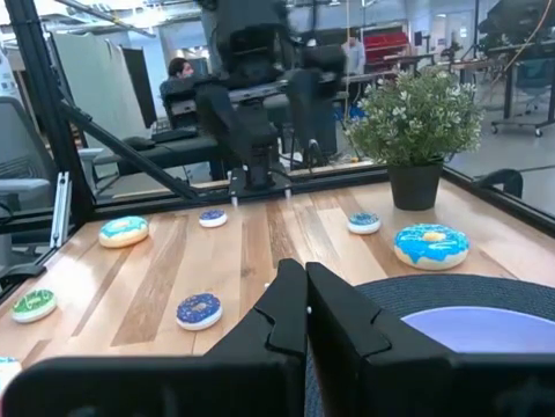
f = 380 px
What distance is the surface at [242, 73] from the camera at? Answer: Estimated at 37.0cm.
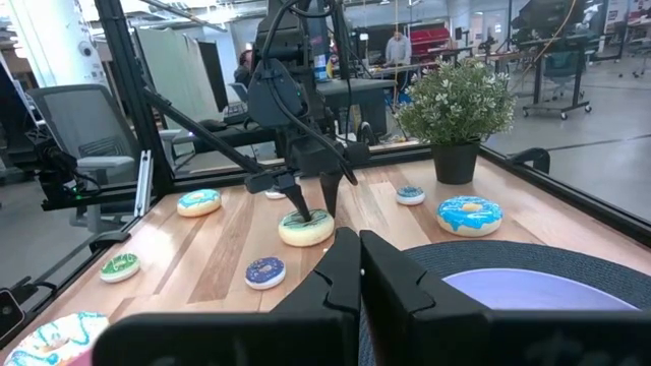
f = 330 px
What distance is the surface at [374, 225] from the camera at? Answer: Estimated at 50.0cm.
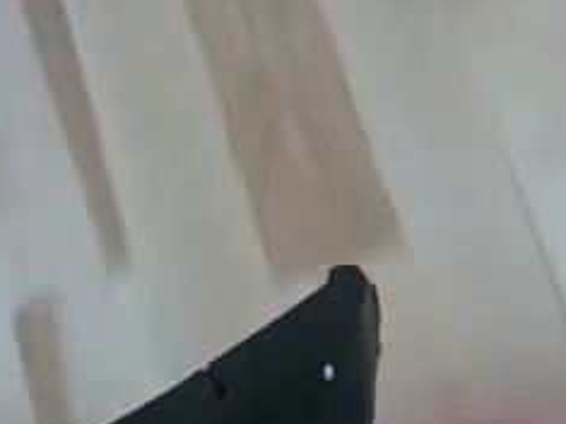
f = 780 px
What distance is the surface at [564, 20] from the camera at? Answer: Estimated at 25.6cm.
